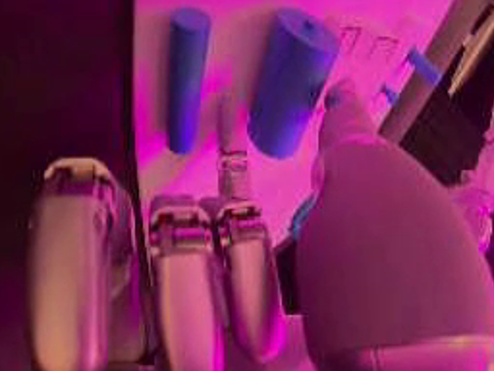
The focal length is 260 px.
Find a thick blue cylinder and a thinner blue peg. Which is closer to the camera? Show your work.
Thick blue cylinder: at (292, 84), depth ≈ 11.5 cm
Thinner blue peg: at (186, 80), depth ≈ 8.9 cm
Compare the depths: 8.9 < 11.5
Answer: thinner blue peg
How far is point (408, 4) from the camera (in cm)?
20.5
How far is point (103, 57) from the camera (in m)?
0.08
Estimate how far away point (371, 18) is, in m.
0.18
